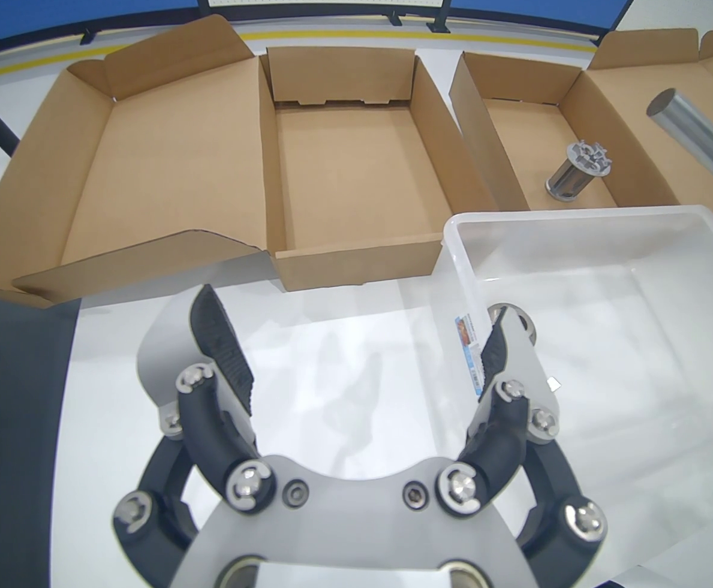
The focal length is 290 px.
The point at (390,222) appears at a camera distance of 330 millimeters.
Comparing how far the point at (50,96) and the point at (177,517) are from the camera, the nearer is the point at (177,517).
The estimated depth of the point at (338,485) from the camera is 62 millimeters.
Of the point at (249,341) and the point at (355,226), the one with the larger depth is the point at (355,226).
